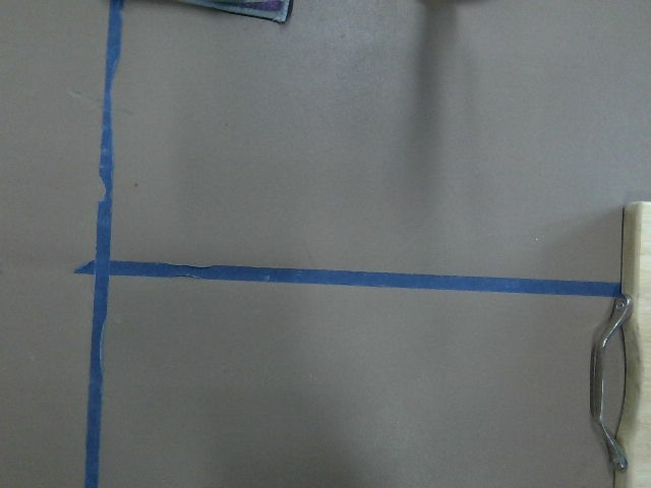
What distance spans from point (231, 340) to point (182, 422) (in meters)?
0.066

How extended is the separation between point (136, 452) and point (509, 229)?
298 millimetres

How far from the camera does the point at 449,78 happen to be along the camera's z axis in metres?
0.322

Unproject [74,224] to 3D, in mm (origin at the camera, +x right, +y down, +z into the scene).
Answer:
(-172, -13, 322)

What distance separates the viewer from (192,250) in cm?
32.2

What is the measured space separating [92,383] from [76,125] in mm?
177

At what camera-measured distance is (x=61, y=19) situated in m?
0.321

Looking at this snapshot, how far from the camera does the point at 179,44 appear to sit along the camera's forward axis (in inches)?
12.64

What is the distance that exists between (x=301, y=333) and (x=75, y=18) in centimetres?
26.6

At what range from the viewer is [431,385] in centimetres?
32.3

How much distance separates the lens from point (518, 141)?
1.056ft

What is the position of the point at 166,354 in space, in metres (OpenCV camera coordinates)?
(-0.110, 0.077, 0.322)

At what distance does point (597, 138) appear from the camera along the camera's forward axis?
322mm

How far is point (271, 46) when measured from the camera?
1.054 feet

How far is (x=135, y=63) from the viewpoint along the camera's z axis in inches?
12.64

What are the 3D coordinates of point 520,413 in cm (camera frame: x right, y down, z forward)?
(13.3, 11.7, 32.3)

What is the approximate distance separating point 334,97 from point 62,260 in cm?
21.7

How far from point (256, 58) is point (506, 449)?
0.318 m
